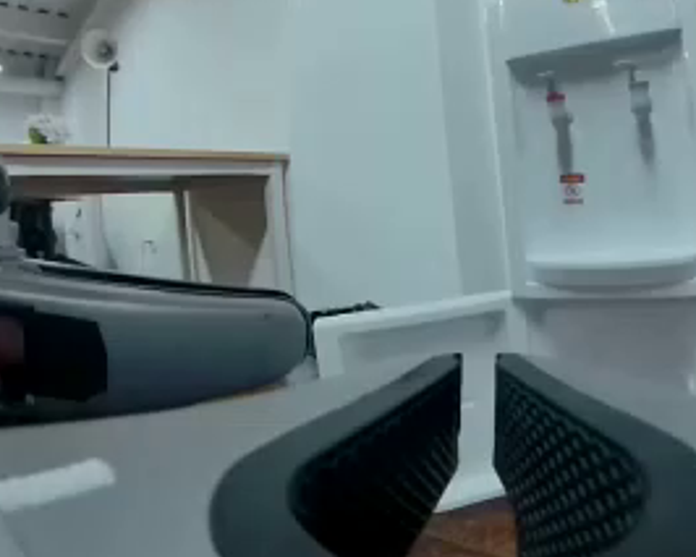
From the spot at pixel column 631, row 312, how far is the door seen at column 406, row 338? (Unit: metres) 0.295 m
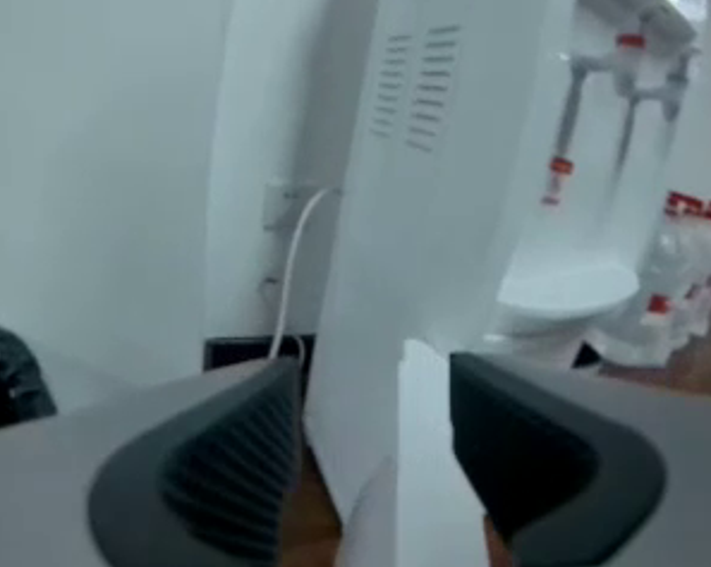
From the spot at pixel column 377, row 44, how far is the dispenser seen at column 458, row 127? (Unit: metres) 0.198 m
